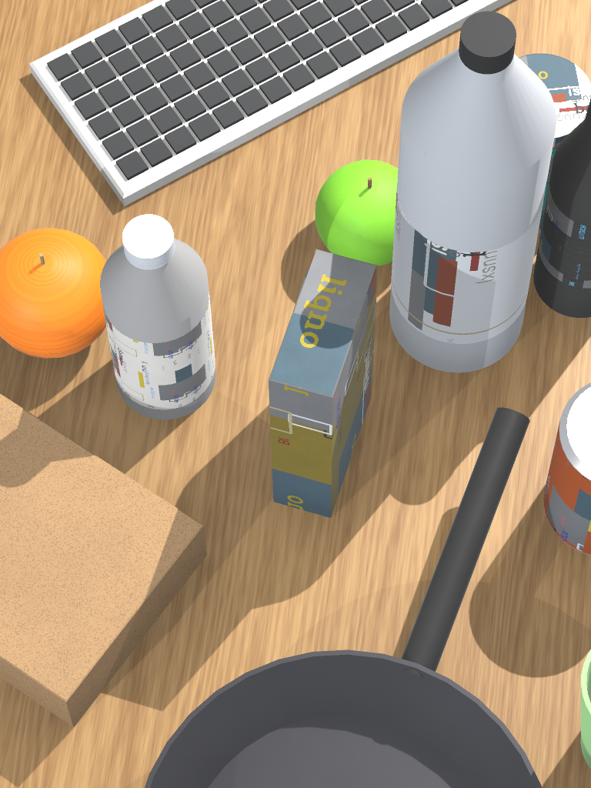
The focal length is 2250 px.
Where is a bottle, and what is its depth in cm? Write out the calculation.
Position in the image: (469, 199)
Edges: (397, 187), (543, 196)
Span in pixels = √((543 − 397)² + (196 − 187)²) = 146 px
True span ≈ 8.6 cm
Depth = focal length × true span ÷ span in pixels = 2250 × 8.6 ÷ 146 = 132.5 cm
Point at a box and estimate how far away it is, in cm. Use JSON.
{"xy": [322, 382], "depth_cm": 127.0}
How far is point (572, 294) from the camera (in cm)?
145.5
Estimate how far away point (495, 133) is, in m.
1.239
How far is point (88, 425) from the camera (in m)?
1.449
